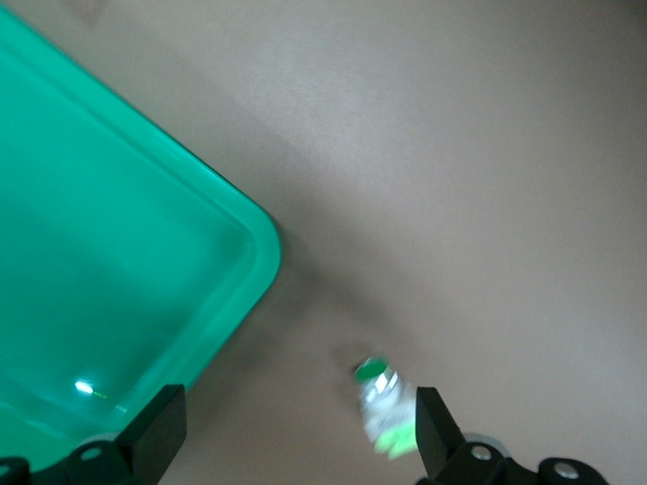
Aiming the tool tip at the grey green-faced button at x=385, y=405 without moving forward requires 5.7 cm to the right and 7.7 cm down.
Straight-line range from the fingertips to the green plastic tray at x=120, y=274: 18.4 cm.
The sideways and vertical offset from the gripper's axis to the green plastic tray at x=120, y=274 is 13.7 cm to the left and 3.2 cm up.
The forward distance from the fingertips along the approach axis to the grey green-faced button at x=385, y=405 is 14.0 cm.
